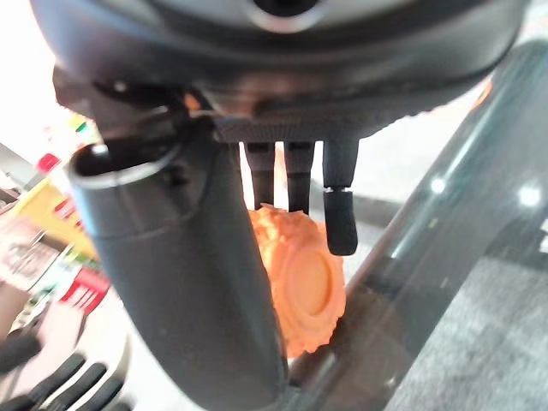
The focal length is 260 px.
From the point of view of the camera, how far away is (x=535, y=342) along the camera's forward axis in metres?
0.117

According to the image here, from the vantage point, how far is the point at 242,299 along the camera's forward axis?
65mm

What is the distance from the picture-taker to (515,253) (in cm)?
13.8

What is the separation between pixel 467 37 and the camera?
0.042 m

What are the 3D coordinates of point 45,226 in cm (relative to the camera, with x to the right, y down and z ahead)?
(-32.1, 2.0, 35.7)

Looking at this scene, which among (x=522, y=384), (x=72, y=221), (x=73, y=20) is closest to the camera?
(x=73, y=20)

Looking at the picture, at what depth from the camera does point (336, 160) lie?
0.119 m

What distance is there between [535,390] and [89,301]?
478mm

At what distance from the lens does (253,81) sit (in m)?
0.047

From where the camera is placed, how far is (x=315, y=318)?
12.6 cm

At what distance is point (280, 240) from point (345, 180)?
4.4 cm

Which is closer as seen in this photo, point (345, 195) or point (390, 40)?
point (390, 40)

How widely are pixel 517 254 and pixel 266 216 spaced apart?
0.137 meters

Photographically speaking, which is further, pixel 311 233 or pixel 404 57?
pixel 311 233

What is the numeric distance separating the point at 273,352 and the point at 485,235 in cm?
13.8

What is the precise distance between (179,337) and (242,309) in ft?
0.053

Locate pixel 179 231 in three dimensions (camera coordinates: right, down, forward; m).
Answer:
(-0.019, 0.004, 0.052)

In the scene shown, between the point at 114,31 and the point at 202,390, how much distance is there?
0.278 ft

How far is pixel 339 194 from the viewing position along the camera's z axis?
0.126 m

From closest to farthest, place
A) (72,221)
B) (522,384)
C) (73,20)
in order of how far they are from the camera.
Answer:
(73,20) → (522,384) → (72,221)

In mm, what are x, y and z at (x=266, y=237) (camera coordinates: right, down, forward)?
(-4, 12, 118)

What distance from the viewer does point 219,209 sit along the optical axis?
0.185ft

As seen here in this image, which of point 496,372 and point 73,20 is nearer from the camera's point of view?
point 73,20
